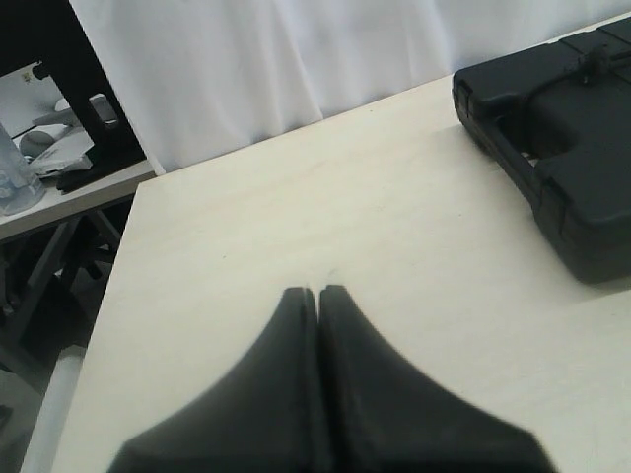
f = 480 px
(1) Guess how far the case at pixel (561,127) is from the lens.
Solution: about 38.8 centimeters
(2) Tell me the distance between the camera and the black stand at pixel (69,88).
Solution: about 73.2 centimeters
(3) I'm wondering how far the black stand at pixel (69,88) is from the case at pixel (561,127).
Solution: about 66.9 centimeters
(4) I'm trying to tell which is farther from the camera, the point at (109,203) or the point at (579,207).
Solution: the point at (109,203)
(5) Ranking the point at (539,357) and the point at (153,264) by distance from the camera, which comes out farther?
Solution: the point at (153,264)
(6) Can you tell how far the point at (367,229) is from the camera?
Solution: about 44.7 centimeters
(7) Which is nearer to the camera, would you say: the point at (282,45) or the point at (46,91)?
Solution: the point at (282,45)
